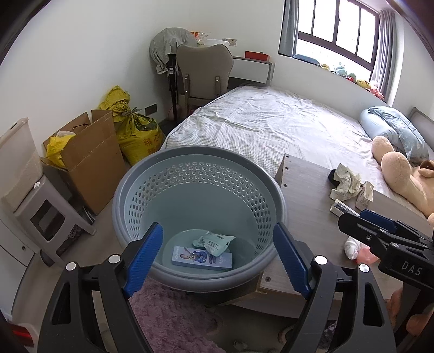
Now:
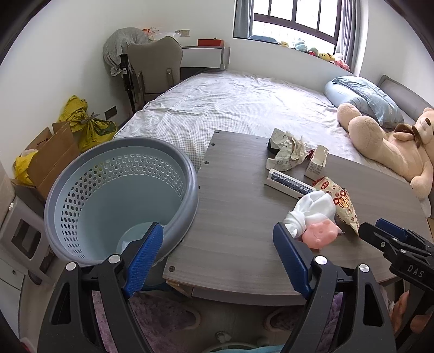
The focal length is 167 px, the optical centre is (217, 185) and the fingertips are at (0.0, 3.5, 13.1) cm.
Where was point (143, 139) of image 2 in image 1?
[222, 150]
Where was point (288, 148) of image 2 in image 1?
[349, 182]
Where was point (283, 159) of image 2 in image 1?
[344, 191]
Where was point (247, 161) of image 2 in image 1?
[314, 188]
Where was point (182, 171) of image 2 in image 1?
[267, 190]
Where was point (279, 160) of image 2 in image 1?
[341, 192]
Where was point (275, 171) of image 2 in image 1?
[339, 201]
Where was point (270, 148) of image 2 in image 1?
[332, 179]
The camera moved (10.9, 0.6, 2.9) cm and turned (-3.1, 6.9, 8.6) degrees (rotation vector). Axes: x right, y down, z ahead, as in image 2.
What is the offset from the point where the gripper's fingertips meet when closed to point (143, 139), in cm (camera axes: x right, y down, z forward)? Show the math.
Match in image 1: (222, 150)
Lens distortion: too large to triangulate
Depth by eye ~ 29.2 cm
Right of the camera ~ -14.4 cm
Down from the camera ~ -8.9 cm
From the fingertips = (right, down, depth) - fingertips = (-14.4, -8.9, 29.2) - (0.0, 3.5, 13.1) = (-14.4, -12.4, 16.1) cm
Between the fingers? no
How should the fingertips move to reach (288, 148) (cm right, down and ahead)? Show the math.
Match in image 1: (349, 182)
Lens distortion: too large to triangulate
Depth by eye ~ 27.1 cm
Right of the camera ~ 12.5 cm
Down from the camera ~ -6.6 cm
From the fingertips = (right, down, depth) - fingertips = (12.5, -6.6, 27.1) - (0.0, 3.5, 13.1) = (12.5, -10.1, 14.0) cm
Between the fingers? no
